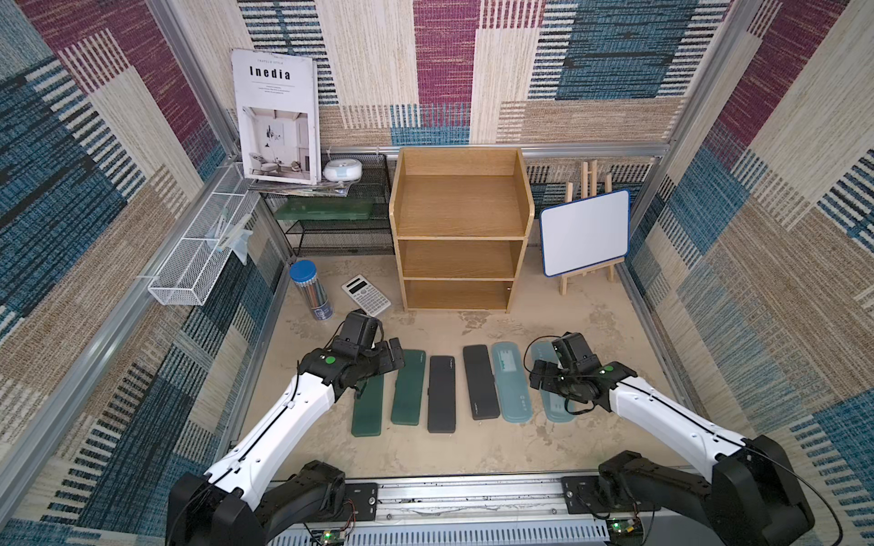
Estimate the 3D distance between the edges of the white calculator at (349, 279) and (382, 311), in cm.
17.0
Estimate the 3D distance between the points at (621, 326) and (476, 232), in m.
0.558
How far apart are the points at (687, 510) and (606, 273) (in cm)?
73.8
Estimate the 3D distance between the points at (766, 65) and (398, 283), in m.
0.921
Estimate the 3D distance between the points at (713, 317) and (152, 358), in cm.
125.3
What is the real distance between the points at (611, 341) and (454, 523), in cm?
63.8
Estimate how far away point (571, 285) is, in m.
1.112
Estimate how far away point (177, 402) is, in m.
0.748
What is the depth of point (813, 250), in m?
0.612
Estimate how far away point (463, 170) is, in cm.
95.7
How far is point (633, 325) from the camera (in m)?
1.043
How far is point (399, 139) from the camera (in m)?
0.945
